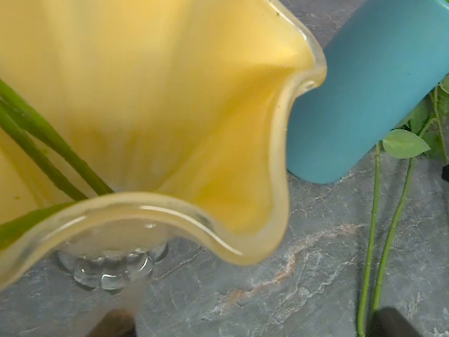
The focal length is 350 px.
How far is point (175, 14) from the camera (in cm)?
16.7
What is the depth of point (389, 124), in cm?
30.1
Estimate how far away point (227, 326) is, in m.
0.291
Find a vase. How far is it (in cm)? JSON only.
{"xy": [404, 36], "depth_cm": 23.4}
